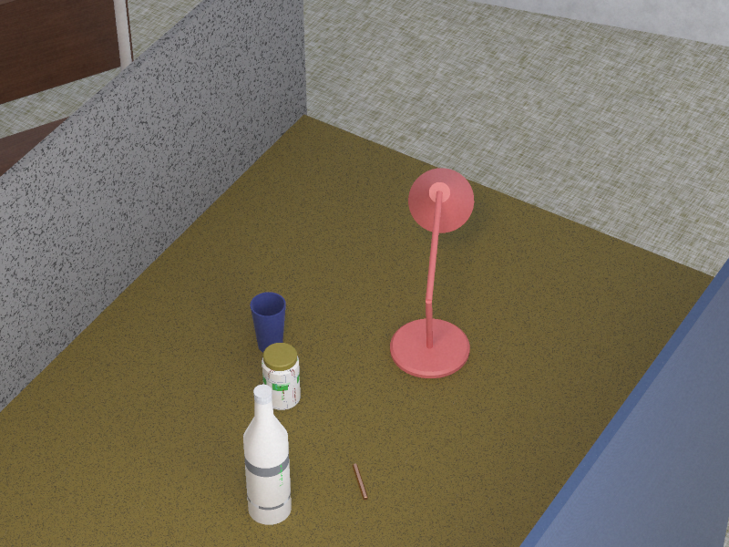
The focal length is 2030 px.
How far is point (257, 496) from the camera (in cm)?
350.7
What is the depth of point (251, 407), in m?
3.75
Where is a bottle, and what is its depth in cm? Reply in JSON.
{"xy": [267, 462], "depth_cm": 344.0}
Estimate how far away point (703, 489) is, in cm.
409.7
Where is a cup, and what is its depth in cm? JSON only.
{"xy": [268, 318], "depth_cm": 377.6}
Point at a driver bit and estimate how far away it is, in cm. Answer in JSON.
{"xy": [360, 481], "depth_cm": 361.2}
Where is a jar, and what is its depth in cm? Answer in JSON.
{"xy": [282, 375], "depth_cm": 367.9}
